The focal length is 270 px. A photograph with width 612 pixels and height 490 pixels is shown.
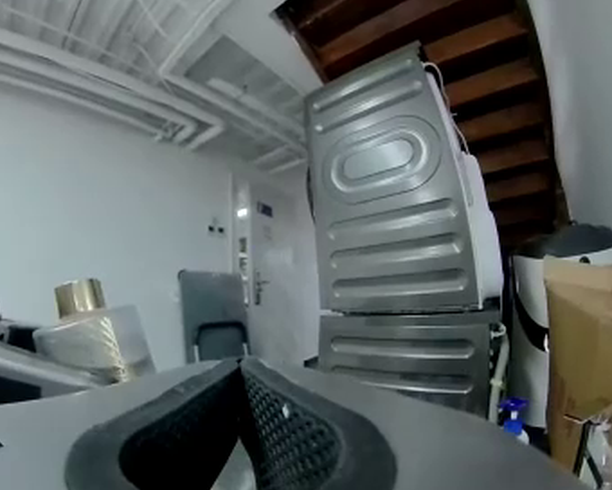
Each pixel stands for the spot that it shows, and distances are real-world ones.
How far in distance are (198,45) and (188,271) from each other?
1.529m

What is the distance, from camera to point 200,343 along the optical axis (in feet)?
5.786

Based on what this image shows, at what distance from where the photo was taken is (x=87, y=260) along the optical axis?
4.427 ft

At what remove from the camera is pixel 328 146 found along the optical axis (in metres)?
0.937

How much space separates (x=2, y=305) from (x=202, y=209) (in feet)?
5.438

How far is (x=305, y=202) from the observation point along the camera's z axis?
3.446 m

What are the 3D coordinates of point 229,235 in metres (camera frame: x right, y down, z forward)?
(-0.701, -0.089, 2.433)

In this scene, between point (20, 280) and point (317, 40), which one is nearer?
point (20, 280)

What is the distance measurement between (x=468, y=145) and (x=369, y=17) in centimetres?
102.2

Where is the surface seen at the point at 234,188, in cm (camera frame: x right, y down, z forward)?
(-69.1, -56.5, 257.5)

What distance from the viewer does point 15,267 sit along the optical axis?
38.11 inches

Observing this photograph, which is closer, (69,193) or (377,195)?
(377,195)

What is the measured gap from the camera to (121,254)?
1.557 metres

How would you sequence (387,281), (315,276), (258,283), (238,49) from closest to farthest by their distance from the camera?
1. (387,281)
2. (238,49)
3. (258,283)
4. (315,276)

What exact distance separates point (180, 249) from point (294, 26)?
5.780ft

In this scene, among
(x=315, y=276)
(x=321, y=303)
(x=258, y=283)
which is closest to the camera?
(x=321, y=303)

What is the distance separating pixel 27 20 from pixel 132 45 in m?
0.753

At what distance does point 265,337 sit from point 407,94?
7.481ft

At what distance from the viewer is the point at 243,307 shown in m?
2.208

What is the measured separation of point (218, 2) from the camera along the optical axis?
98.6 centimetres

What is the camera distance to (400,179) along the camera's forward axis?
0.796m

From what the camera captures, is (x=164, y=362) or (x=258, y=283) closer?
(x=164, y=362)

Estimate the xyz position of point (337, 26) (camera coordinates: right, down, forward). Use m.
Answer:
(0.245, -1.252, 1.330)
